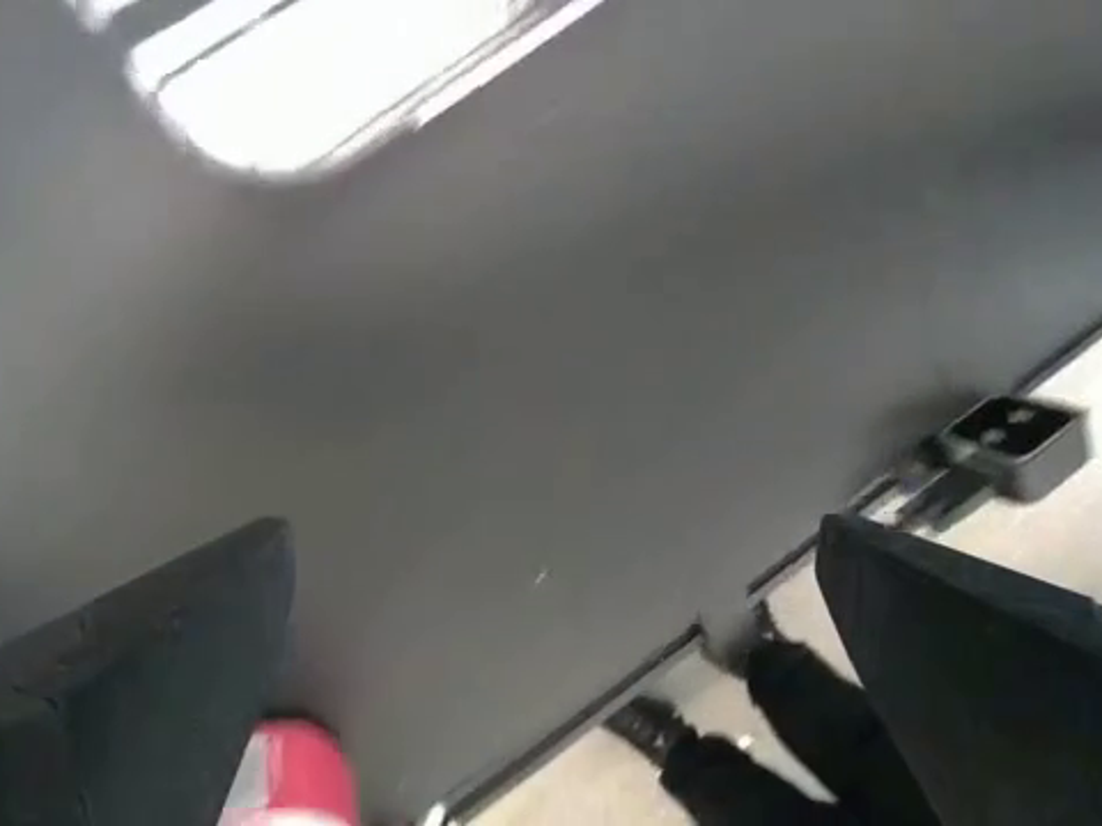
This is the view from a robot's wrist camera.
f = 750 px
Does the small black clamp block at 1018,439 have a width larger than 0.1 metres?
No.
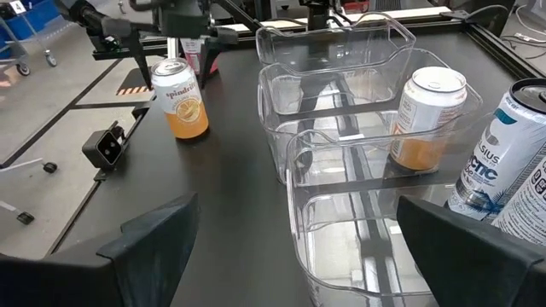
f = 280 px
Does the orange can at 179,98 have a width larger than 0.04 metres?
Yes.
